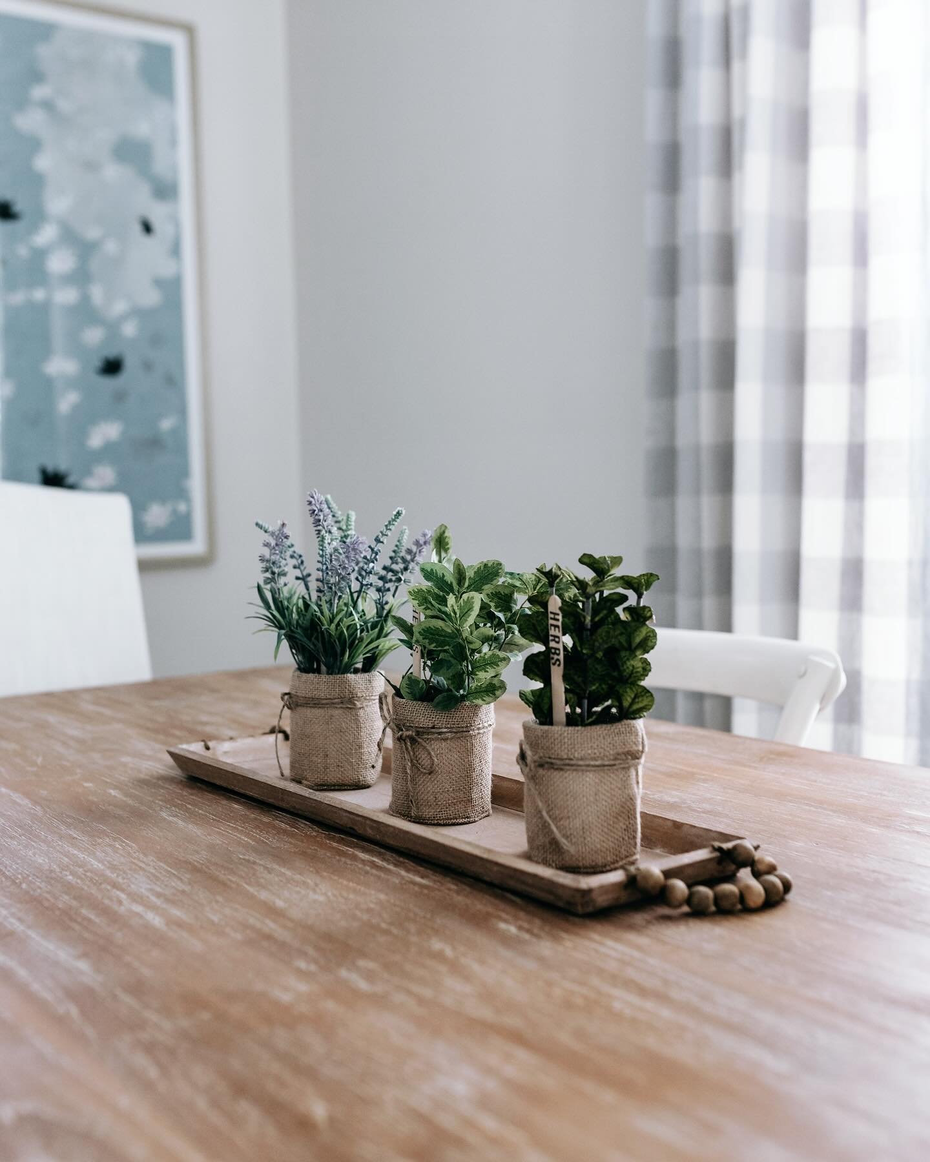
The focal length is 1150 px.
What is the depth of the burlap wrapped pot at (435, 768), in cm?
85.5
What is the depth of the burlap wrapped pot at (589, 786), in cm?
73.5
